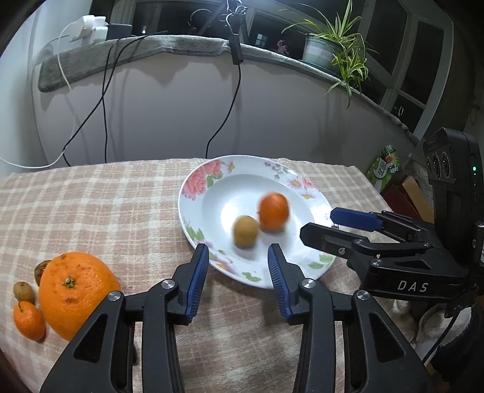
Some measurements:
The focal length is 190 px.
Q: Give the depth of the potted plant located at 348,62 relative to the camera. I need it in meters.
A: 0.262 meters
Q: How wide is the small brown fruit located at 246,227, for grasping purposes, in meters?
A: 0.023 meters
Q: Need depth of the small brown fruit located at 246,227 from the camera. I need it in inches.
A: 6.6 inches
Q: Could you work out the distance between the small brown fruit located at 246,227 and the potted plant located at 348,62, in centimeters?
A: 40.6 centimeters
